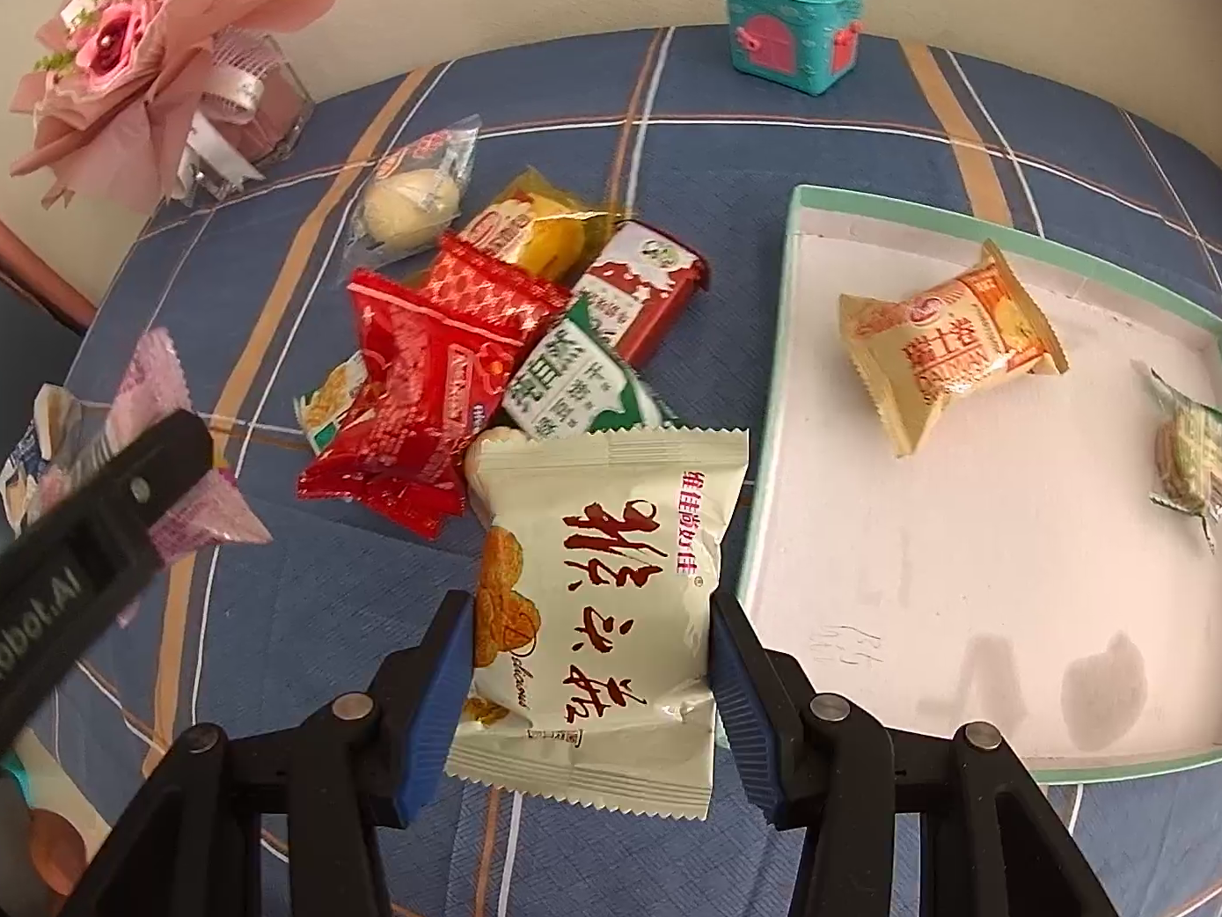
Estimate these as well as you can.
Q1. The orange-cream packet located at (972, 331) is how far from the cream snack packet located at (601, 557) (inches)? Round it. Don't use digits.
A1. six inches

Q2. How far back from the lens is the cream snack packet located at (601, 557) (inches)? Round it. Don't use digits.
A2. four inches

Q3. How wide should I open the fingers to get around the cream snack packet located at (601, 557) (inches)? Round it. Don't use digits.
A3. two inches

